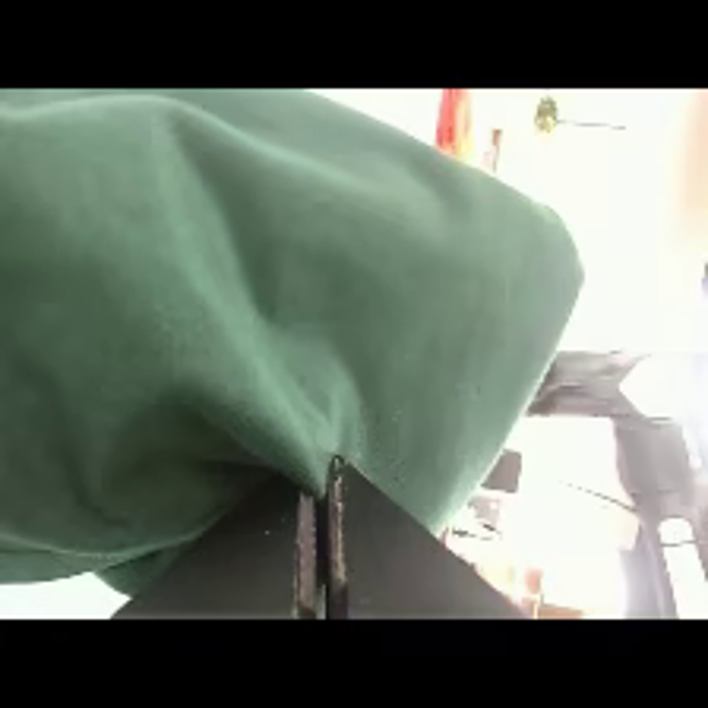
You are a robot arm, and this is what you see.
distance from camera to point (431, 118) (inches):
46.6
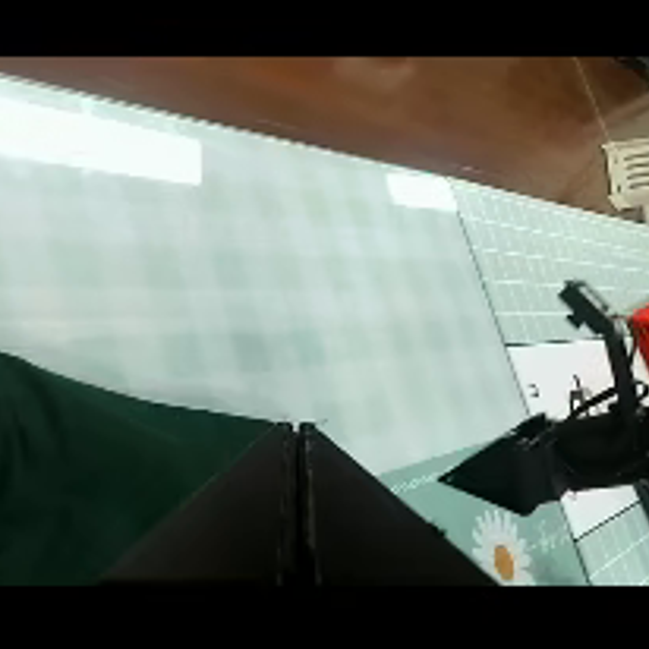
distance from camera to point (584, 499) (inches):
40.0
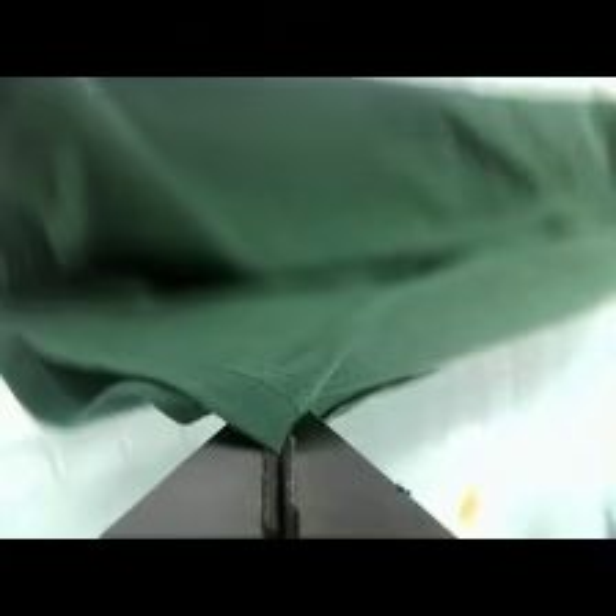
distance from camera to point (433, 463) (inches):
19.5
